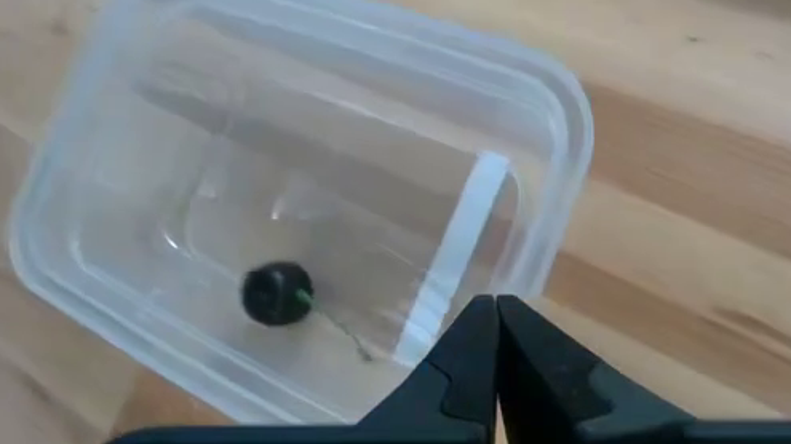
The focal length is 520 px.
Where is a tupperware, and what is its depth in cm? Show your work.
Position in the image: (298, 213)
Edge pixels: (215, 404), (374, 2)
Apparent span = sqrt((374 - 215)**2 + (404 - 2)**2) = 432 px
Real span ~ 17.7 cm
Distance = focal length * real span / apparent span = 520 * 17.7 / 432 = 21.3 cm
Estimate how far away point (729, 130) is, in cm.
17.2
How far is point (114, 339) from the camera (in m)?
0.23
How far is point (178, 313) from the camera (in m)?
0.22
